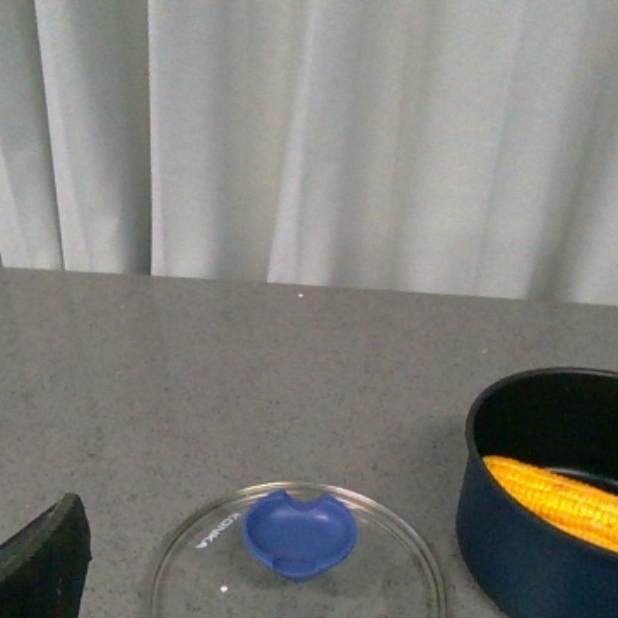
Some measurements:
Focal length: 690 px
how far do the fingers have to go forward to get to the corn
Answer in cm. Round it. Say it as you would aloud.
twenty centimetres

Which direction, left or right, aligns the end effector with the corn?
right

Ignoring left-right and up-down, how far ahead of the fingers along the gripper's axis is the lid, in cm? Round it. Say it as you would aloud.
nineteen centimetres

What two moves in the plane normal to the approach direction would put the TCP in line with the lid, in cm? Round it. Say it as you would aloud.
left one centimetre, down twenty-three centimetres

